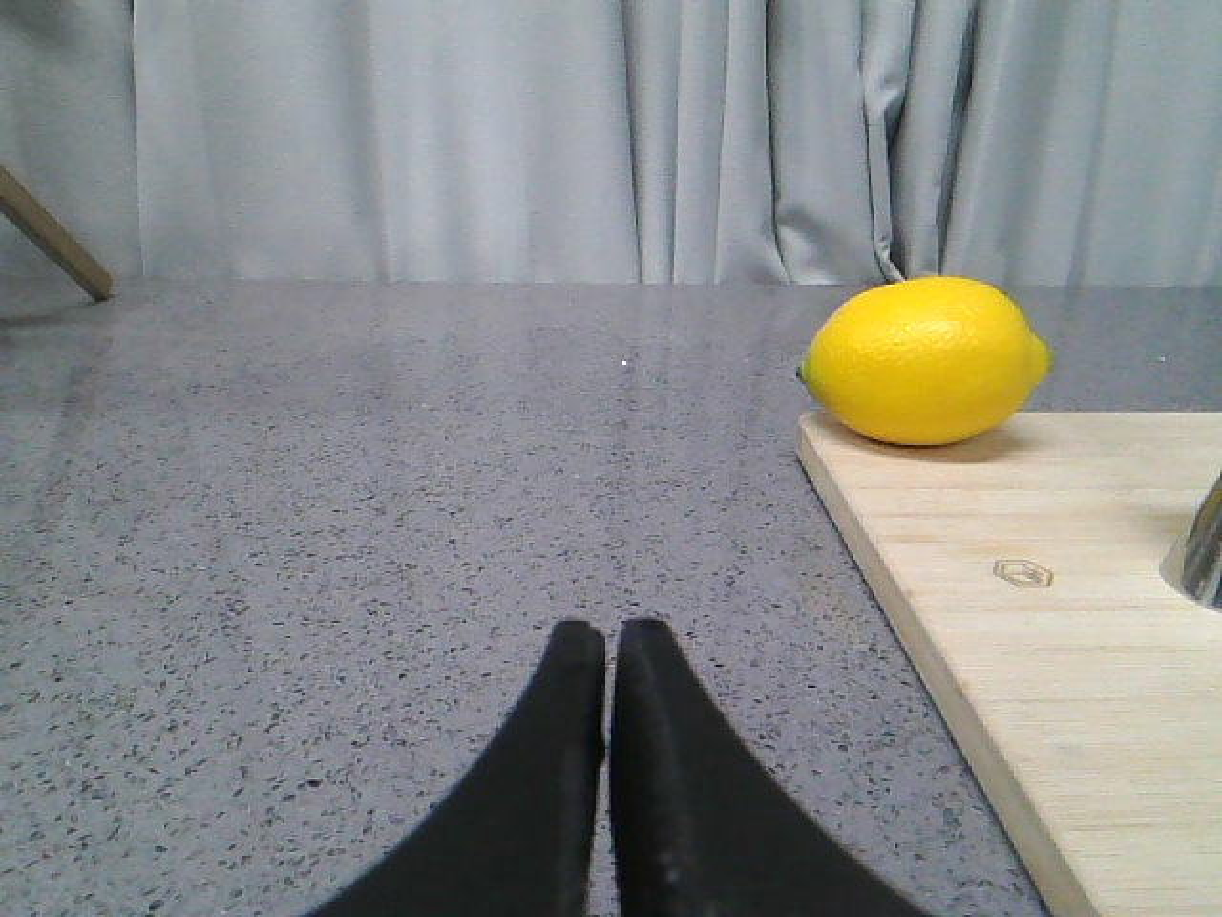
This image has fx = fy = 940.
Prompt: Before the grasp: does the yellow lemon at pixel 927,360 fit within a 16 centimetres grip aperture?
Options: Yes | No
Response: Yes

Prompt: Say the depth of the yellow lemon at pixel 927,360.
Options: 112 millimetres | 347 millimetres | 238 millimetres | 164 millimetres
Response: 347 millimetres

